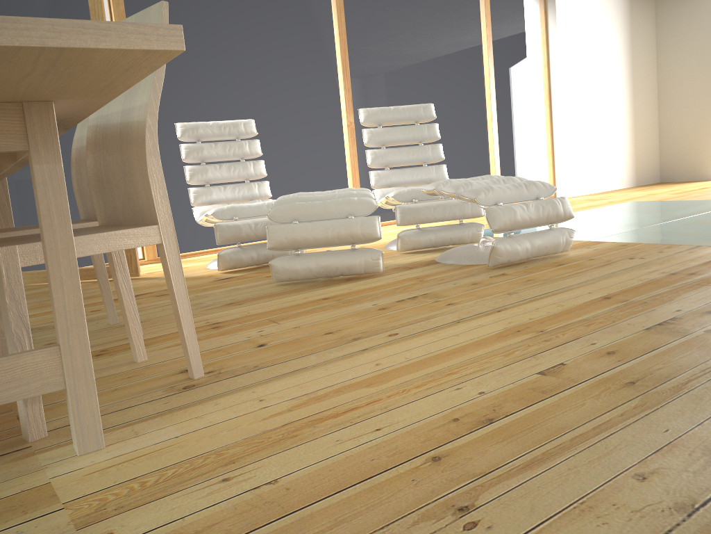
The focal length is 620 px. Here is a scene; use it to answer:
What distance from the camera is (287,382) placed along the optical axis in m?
1.61

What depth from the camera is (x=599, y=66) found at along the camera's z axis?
7360mm

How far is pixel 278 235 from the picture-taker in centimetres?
301

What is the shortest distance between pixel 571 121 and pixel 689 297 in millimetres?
5419

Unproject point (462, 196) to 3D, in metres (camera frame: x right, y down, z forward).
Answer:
(0.53, -0.26, 3.06)

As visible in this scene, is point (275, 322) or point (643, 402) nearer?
point (643, 402)

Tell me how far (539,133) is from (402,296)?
507cm

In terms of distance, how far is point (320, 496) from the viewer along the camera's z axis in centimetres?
102

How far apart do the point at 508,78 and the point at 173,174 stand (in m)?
3.88

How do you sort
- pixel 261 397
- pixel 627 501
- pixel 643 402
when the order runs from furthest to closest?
pixel 261 397
pixel 643 402
pixel 627 501

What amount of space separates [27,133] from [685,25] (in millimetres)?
8520

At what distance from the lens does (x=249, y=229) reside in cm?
364

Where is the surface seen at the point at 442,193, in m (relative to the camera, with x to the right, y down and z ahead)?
(0.45, -0.29, 3.21)

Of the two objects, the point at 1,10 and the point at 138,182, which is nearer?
the point at 138,182

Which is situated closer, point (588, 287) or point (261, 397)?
point (261, 397)

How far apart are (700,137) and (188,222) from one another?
6574 millimetres

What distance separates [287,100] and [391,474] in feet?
14.3

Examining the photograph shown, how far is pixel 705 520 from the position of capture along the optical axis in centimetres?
87

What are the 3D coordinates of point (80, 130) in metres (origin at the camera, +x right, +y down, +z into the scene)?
(-1.05, -0.45, 2.36)

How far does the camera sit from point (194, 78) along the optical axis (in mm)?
4604

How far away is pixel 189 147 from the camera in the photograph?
4.18 meters

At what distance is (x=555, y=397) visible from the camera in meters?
1.35

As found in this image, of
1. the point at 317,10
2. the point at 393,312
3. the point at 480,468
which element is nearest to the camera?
the point at 480,468
